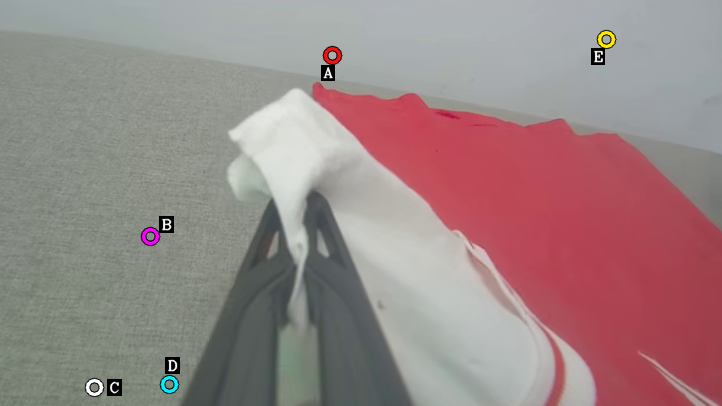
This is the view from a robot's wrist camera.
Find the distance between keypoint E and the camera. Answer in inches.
About 24 inches
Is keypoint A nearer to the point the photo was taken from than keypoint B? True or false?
False
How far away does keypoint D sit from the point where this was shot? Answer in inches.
About 6 inches
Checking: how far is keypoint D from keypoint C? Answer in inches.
About 1 inch
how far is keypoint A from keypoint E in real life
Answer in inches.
About 16 inches
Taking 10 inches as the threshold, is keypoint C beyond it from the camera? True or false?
False
